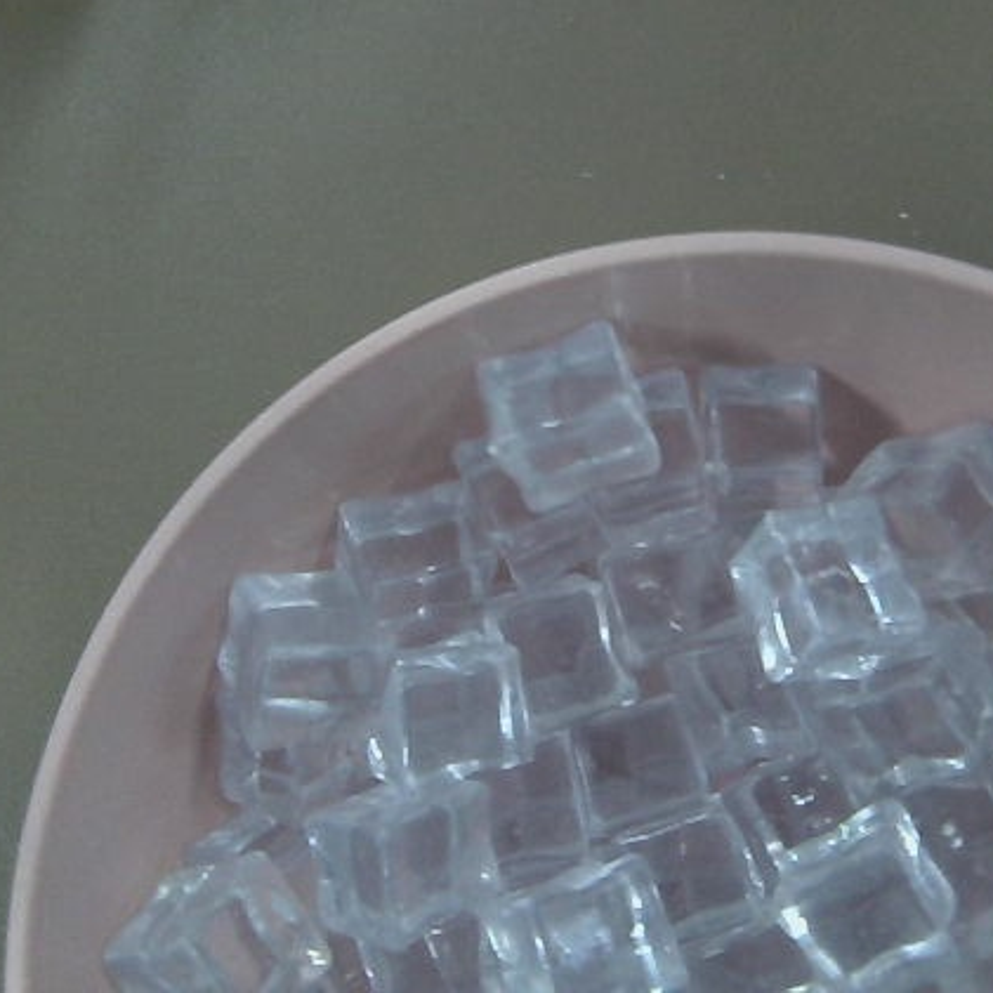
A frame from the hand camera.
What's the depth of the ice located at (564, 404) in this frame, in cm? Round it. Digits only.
17

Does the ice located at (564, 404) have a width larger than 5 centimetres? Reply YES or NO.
NO.

